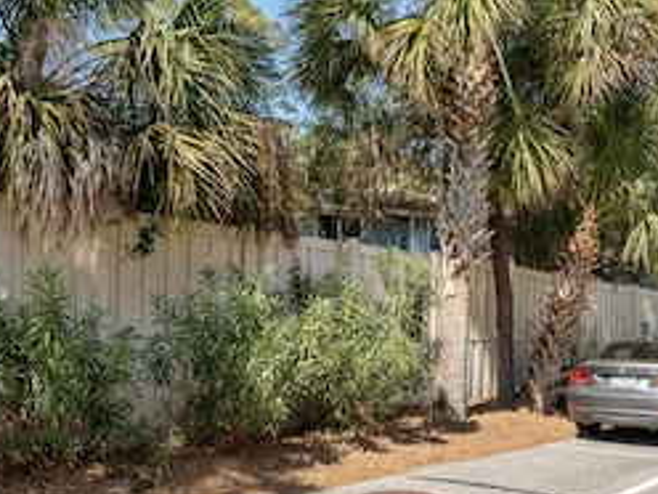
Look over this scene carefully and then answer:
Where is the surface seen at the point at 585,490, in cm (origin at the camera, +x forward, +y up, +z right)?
(809, -238, 251)

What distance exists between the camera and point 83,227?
791 cm

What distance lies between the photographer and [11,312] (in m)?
7.41

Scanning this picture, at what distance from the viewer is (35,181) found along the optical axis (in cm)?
751

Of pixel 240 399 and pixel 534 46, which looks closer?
pixel 240 399

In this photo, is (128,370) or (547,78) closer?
(128,370)

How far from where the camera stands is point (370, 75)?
12.4m

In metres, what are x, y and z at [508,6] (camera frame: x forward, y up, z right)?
(10.89, 2.95, 2.25)

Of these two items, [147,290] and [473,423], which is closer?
[147,290]

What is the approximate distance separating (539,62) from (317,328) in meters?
6.00

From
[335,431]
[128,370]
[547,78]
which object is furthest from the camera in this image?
[547,78]

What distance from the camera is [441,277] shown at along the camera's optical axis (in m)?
12.0

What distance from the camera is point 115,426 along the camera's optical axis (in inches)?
304

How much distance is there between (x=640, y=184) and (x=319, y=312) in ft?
21.0

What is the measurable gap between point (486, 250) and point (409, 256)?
3.60 feet

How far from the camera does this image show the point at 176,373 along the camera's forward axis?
353 inches

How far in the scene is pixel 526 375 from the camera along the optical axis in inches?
588

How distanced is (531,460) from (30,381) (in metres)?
5.71

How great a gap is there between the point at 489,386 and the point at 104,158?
27.5 ft

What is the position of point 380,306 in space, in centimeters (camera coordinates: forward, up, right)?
(1114, -80, 69)

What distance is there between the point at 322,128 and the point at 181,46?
5.12 metres

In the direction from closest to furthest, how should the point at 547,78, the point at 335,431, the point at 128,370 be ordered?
the point at 128,370 → the point at 335,431 → the point at 547,78

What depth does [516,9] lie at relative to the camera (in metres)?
11.0
